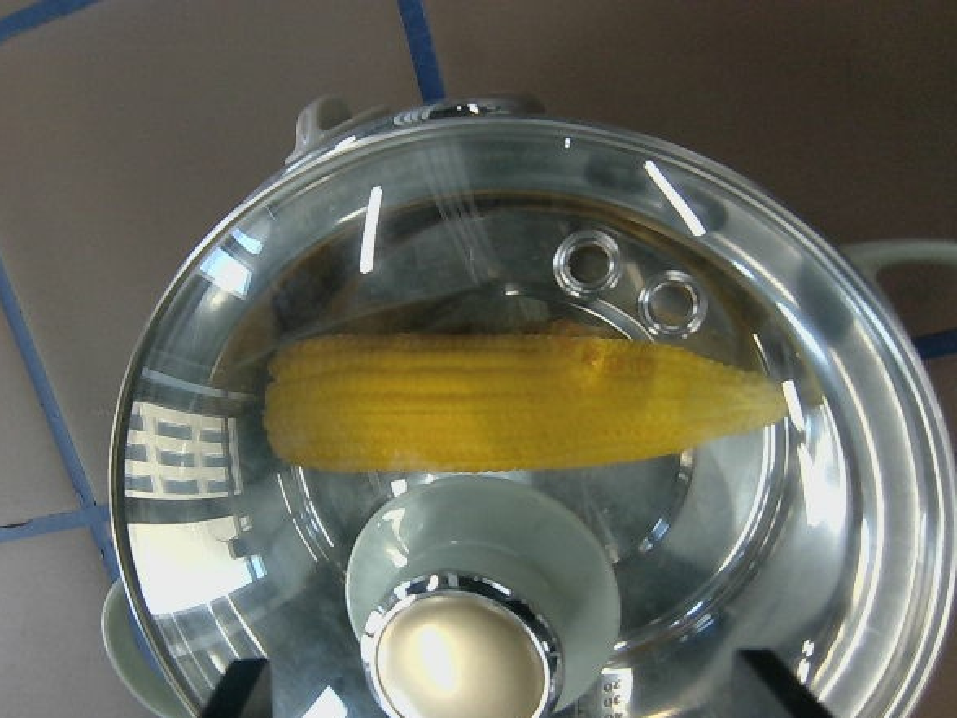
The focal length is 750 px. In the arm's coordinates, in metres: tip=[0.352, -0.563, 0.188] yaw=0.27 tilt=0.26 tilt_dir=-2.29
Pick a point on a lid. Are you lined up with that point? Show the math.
Lid: at (741, 546)
Going straight down, the gripper lands at: (497, 668)
Offset right in the picture ≈ 0.070 m
Offset up in the picture ≈ -0.026 m (as if seen from straight overhead; perspective puts the point's pixel above the landing spot)
Picture right, in the arm's axes = (cos(yaw), sin(yaw)) = (cos(0.27), sin(0.27)) = (0.964, 0.267)
Picture up, in the arm's axes = (-sin(yaw), cos(yaw)) = (-0.267, 0.964)
Move = offset right × picture right + offset up × picture up = 0.070 × (0.964, 0.267) + (-0.026) × (-0.267, 0.964) = (0.074, -0.006) m
Target = tip + move = (0.352, -0.563) + (0.074, -0.006) = (0.426, -0.569) m
Distance to move = √(0.074² + (-0.006)²) = 0.074 m
Lined up (within 0.02 m)? 0.074 ≥ 0.02, so no
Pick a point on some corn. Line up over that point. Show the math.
Corn: at (406, 402)
Going straight down, the gripper lands at: (497, 668)
Offset right in the picture ≈ -0.045 m
Offset up in the picture ≈ 0.032 m
Picture right, in the arm's axes = (cos(yaw), sin(yaw)) = (cos(0.27), sin(0.27)) = (0.964, 0.267)
Picture up, in the arm's axes = (-sin(yaw), cos(yaw)) = (-0.267, 0.964)
Move = offset right × picture right + offset up × picture up = -0.045 × (0.964, 0.267) + 0.032 × (-0.267, 0.964) = (-0.052, 0.019) m
Target = tip + move = (0.352, -0.563) + (-0.052, 0.019) = (0.300, -0.544) m
Distance to move = √((-0.052)² + 0.019²) = 0.055 m
Already lined up (within 0.02 m)? 0.055 ≥ 0.02, so no
